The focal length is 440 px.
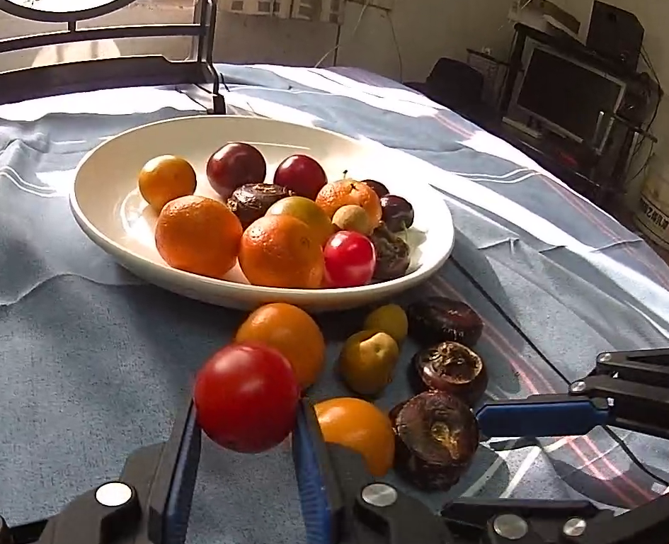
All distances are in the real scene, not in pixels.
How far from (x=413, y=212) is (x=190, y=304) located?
171mm

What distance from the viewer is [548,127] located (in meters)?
1.490

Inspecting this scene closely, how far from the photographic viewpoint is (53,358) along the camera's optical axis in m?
0.162

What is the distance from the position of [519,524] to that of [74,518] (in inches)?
3.27

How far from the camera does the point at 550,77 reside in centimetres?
144.0

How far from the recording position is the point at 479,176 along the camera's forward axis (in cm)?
51.1

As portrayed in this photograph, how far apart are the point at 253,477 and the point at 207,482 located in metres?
0.017

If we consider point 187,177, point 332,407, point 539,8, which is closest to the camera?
point 332,407

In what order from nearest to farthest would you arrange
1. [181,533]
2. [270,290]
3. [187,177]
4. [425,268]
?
[181,533], [270,290], [425,268], [187,177]

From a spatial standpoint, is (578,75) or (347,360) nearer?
(347,360)

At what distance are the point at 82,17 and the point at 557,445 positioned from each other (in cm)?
59.4

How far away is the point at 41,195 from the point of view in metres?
0.270

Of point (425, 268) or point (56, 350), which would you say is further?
point (425, 268)

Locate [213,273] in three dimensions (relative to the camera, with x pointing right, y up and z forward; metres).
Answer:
(-0.057, 0.000, 0.202)

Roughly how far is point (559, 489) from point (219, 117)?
37.3cm

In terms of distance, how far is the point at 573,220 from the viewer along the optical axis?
46.9 centimetres

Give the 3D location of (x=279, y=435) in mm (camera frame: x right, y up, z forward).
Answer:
(-14, -43, 109)

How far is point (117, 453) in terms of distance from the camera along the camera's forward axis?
0.452 ft

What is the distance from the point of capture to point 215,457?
149mm

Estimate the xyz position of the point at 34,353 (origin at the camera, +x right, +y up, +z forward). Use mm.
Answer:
(-135, -36, 161)

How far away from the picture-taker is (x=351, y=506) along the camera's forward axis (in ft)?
0.254

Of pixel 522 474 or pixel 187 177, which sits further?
pixel 187 177

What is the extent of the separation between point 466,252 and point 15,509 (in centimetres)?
31.4
